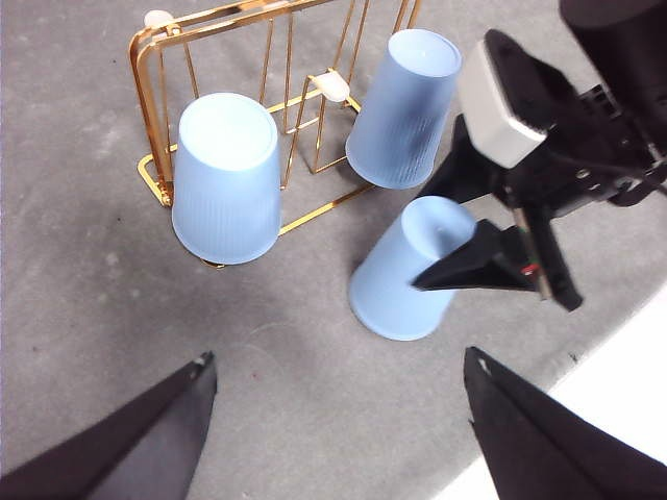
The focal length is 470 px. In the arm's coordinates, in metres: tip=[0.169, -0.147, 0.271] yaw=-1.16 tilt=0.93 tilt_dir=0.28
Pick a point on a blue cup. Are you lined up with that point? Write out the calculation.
Blue cup: at (392, 143)
Going straight down, the gripper lands at: (284, 483)
Gap right in the image ≈ 0.066 m
Gap up in the image ≈ 0.237 m
Image right, in the arm's axes = (cos(yaw), sin(yaw)) = (cos(-1.16), sin(-1.16)) = (0.399, -0.917)
Image up, in the arm's axes = (-sin(yaw), cos(yaw)) = (0.917, 0.399)
Move = gap right · image right + gap up · image up = 0.066 · (0.399, -0.917) + 0.237 · (0.917, 0.399) = (0.244, 0.034) m
Target = tip + move = (0.169, -0.147) + (0.244, 0.034) = (0.413, -0.113) m
Distance to move = √(0.244² + 0.034²) = 0.246 m
Lined up (within 0.02 m)? 0.246 ≥ 0.02, so no
